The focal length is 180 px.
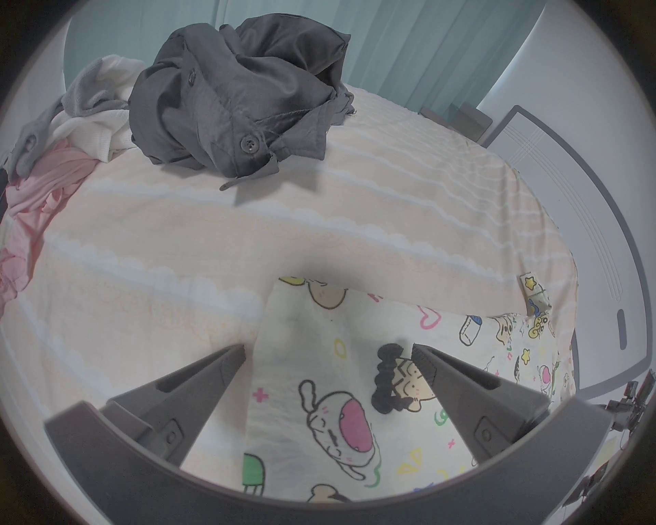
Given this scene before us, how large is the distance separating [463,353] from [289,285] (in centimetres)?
14.7

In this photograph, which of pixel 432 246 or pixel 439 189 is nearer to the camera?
pixel 432 246

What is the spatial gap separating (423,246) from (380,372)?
12.7 centimetres

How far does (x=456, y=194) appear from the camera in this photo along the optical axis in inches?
10.61

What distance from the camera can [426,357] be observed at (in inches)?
2.99

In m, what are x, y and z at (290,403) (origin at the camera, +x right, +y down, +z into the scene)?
(-0.017, 0.064, 0.067)

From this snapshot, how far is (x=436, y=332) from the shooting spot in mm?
115

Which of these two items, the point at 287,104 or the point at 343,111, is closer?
the point at 287,104

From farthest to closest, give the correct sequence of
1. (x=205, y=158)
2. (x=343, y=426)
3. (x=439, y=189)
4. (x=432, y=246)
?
(x=439, y=189), (x=432, y=246), (x=205, y=158), (x=343, y=426)

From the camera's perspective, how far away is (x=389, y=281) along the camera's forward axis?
0.437ft

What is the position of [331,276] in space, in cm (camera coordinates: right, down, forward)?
(0.3, 0.9, 12.1)

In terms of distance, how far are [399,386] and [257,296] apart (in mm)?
105

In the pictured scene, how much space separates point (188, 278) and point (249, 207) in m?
0.070

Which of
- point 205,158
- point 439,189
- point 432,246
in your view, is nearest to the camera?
point 205,158

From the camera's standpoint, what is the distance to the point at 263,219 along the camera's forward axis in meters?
0.128

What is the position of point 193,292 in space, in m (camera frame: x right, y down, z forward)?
(-0.081, 0.018, 0.090)

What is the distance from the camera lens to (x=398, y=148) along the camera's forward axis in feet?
0.943

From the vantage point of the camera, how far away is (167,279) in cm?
8.8

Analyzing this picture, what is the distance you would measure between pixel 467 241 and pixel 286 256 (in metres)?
0.238

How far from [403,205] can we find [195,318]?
0.717 ft

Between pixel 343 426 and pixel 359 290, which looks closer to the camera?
pixel 343 426

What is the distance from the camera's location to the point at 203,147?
99mm

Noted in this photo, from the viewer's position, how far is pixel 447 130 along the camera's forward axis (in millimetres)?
659
